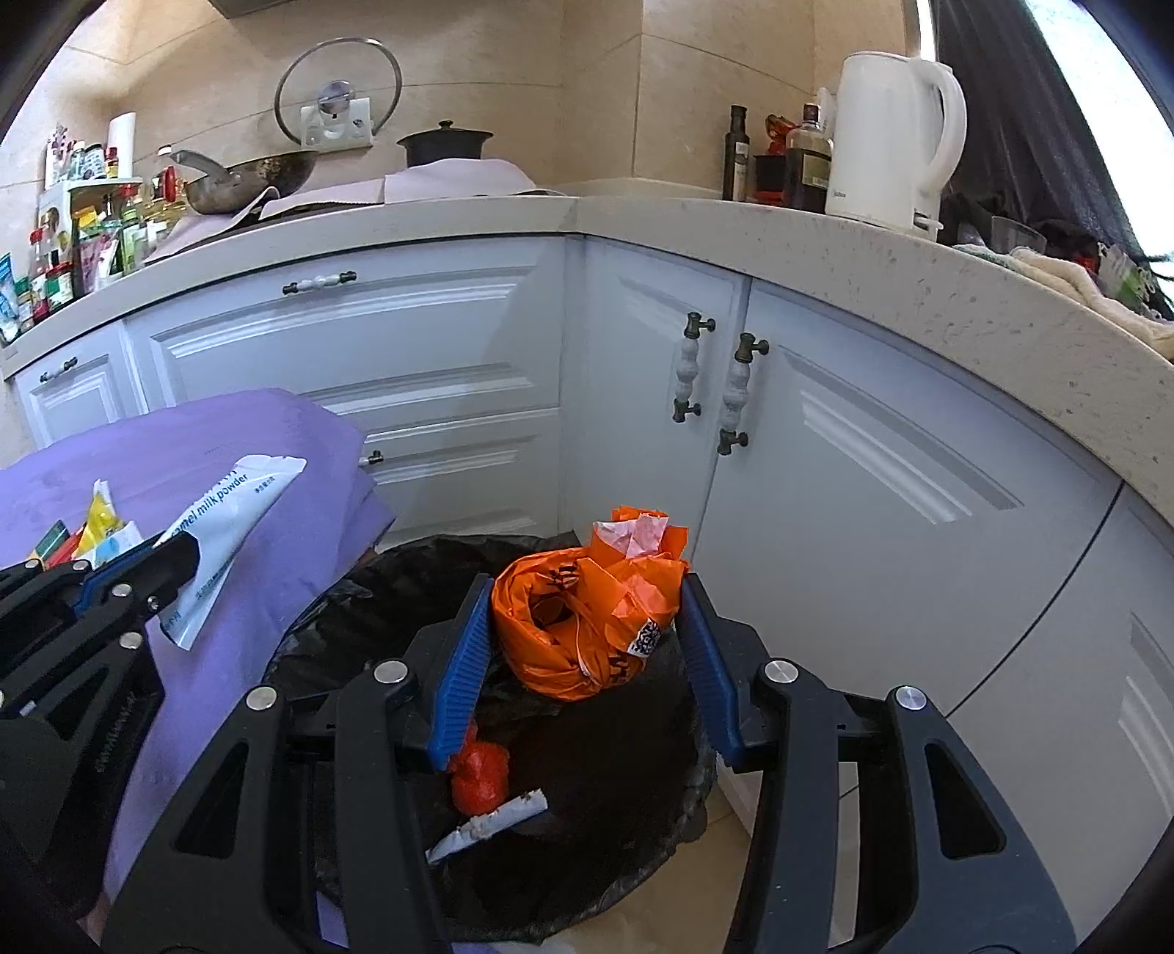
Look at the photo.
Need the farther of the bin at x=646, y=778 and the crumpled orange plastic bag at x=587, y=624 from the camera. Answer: bin
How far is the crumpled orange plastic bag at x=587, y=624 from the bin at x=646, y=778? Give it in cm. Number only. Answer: 16.4
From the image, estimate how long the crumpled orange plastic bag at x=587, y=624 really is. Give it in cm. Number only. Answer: 5.3
